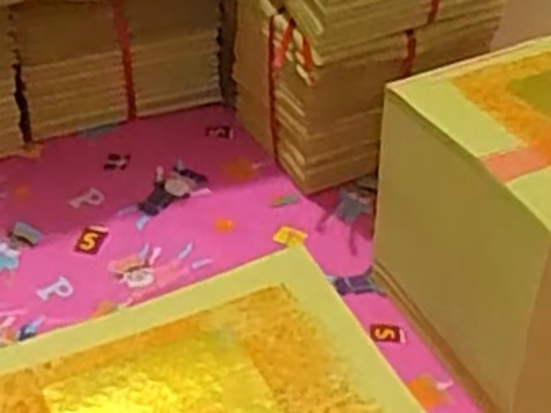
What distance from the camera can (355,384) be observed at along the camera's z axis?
1.706 feet

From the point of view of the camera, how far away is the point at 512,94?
22.18 inches

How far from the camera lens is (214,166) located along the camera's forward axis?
0.755 metres

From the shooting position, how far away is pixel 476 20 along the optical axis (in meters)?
0.682

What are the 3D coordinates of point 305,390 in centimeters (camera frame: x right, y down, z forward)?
(1.6, 9.8, 51.6)

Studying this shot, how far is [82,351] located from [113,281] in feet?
0.409

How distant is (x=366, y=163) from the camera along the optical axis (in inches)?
28.58

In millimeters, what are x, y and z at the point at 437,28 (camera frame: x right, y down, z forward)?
(114, -126, 673)

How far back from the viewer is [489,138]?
1.719 ft

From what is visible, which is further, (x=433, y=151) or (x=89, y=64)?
(x=89, y=64)

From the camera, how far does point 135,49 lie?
77.0 cm

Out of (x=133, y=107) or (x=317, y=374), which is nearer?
(x=317, y=374)

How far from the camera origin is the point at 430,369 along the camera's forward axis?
600mm

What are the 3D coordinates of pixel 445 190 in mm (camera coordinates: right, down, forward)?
(99, -9, 561)

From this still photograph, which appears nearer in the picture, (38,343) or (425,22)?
(38,343)

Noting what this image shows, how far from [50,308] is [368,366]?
227 mm

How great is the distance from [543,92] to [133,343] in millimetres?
279

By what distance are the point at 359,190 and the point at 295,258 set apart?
0.165 metres

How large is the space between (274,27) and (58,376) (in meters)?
0.294

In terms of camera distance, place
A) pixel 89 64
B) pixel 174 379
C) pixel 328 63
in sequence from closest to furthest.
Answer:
pixel 174 379, pixel 328 63, pixel 89 64

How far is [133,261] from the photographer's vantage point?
0.672m

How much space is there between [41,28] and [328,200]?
250mm

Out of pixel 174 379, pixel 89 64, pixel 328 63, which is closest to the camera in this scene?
pixel 174 379
